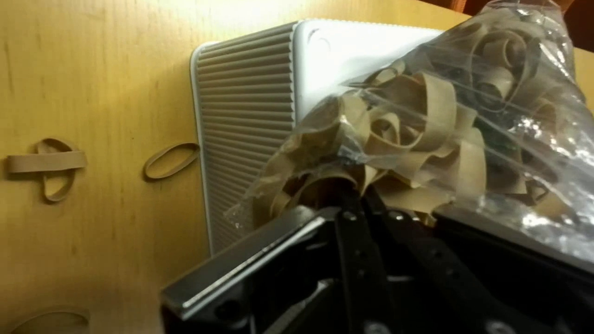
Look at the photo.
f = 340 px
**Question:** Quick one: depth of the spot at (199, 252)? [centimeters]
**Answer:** 35.2 centimeters.

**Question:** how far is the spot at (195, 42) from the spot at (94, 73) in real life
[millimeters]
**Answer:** 91 millimeters.

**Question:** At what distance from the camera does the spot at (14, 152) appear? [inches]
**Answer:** 10.1 inches.

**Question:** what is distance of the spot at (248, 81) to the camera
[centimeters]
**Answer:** 25.0 centimeters.

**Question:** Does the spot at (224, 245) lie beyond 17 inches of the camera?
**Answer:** No.

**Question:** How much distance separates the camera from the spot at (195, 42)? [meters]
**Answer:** 0.322 meters.

